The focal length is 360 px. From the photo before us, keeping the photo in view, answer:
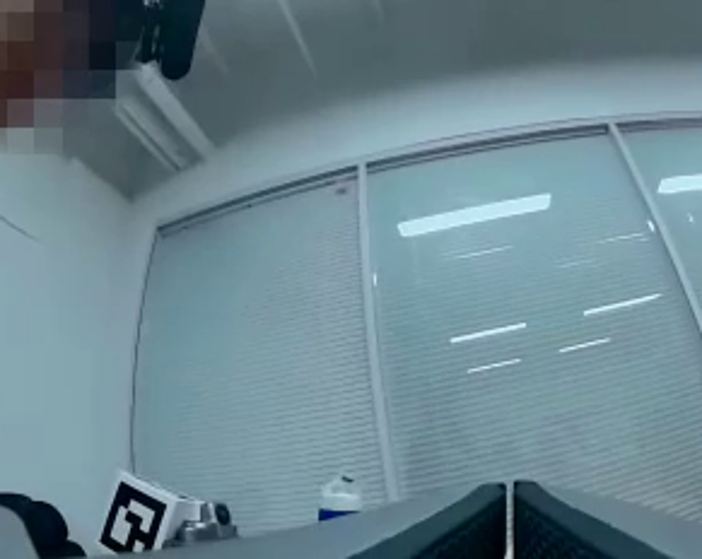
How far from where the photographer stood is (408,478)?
3.334 feet

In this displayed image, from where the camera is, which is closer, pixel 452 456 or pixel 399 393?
pixel 452 456

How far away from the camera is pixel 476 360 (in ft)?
3.53

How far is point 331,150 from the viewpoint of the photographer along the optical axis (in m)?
1.68

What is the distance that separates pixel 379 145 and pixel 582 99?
95.4 cm

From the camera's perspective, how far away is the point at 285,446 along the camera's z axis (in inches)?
47.52

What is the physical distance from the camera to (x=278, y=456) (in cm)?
120.3

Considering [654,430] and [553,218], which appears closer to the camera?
[654,430]

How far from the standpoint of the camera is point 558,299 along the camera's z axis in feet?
3.42

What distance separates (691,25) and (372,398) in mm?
2790

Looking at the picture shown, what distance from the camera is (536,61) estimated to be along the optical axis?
5.052 ft

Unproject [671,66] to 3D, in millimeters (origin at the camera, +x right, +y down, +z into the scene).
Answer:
(1542, -1219, 1268)

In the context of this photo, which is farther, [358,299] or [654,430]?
[358,299]

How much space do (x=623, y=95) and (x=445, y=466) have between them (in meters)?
1.78

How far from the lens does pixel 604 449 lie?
0.81 meters

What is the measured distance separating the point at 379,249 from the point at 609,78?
1406mm

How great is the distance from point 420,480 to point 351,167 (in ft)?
4.05

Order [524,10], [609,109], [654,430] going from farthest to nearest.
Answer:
[524,10] → [609,109] → [654,430]

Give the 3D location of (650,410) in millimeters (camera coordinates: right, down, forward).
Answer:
(855, 403, 785)

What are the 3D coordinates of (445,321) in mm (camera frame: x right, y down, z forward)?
(299, 138, 1168)

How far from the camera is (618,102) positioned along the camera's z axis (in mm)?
1280

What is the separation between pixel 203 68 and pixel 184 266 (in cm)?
123.0

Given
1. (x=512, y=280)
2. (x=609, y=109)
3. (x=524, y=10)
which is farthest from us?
(x=524, y=10)
